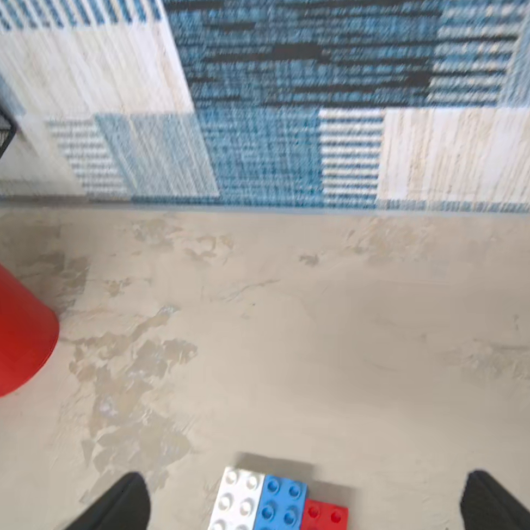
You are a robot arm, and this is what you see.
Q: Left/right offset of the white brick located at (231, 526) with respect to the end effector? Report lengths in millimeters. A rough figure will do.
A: left 53
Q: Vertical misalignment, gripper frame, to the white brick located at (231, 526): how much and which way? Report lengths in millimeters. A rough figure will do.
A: down 169
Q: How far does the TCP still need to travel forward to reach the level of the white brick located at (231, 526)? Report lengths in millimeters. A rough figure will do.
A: 100
